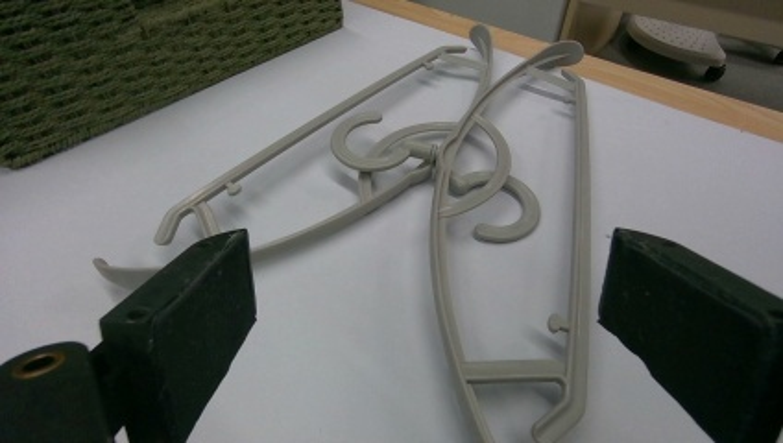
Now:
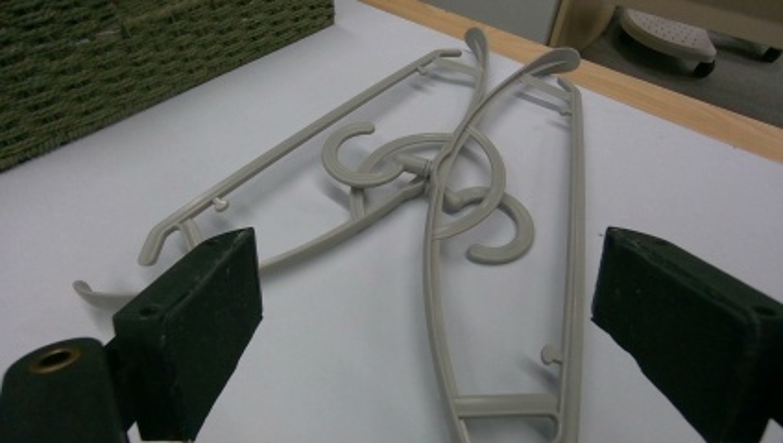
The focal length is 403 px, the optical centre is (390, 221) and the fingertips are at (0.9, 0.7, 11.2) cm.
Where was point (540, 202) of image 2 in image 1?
[545, 184]
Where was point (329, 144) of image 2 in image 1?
[338, 132]
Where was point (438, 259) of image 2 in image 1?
[444, 236]
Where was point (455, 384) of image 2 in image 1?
[462, 351]
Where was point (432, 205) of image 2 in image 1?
[438, 187]
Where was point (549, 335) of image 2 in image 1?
[556, 305]
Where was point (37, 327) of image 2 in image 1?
[59, 302]
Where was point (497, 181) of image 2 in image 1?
[502, 164]
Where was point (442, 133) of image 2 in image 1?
[447, 122]
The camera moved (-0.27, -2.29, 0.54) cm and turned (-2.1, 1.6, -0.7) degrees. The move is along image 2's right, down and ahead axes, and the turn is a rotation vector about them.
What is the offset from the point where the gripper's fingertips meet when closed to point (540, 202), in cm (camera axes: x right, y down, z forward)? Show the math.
Match in image 1: (545, 184)
Lens distortion: small
Corrected for the turn = (545, 184) rotated by (2.1, -1.6, 0.7) degrees = (533, 171)
Shift in y = 171 - 202 = -31 px
Pixels from centre = 171 - 221 = -50 px
Depth = (focal length * move down - pixels from centre * move ahead) / shift = (403 * (-2.29) - (-50) * 0.54) / (-31) = (-922.87 - (-27)) / (-31) = -895.87 / (-31) = 28.9 cm
Right of the camera = (x - centre x) * depth / focal length = (540 - 390) * 28.9 / 403 = 10.8 cm
Down from the camera = (y - centre y) * depth / focal length = (202 - 221) * 28.9 / 403 = -1.4 cm
Offset = (right, down, depth) - fingertips = (10.8, -1.4, 28.9) - (0.9, 0.7, 11.2) = (9.9, -2.1, 17.7) cm
Between the fingers? no
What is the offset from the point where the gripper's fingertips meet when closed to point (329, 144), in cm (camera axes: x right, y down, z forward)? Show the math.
Match in image 1: (338, 132)
Lens distortion: small
Corrected for the turn = (338, 132) rotated by (2.1, -1.6, 0.7) degrees = (327, 115)
Shift in y = 115 - 144 = -29 px
Pixels from centre = 115 - 221 = -106 px
Depth = (focal length * move down - pixels from centre * move ahead) / shift = (403 * (-2.29) - (-106) * 0.54) / (-29) = (-922.87 - (-57.24)) / (-29) = -865.63 / (-29) = 29.8 cm
Right of the camera = (x - centre x) * depth / focal length = (329 - 390) * 29.8 / 403 = -4.5 cm
Down from the camera = (y - centre y) * depth / focal length = (144 - 221) * 29.8 / 403 = -5.7 cm
Offset = (right, down, depth) - fingertips = (-4.5, -5.7, 29.8) - (0.9, 0.7, 11.2) = (-5.4, -6.4, 18.6) cm
Between the fingers? no
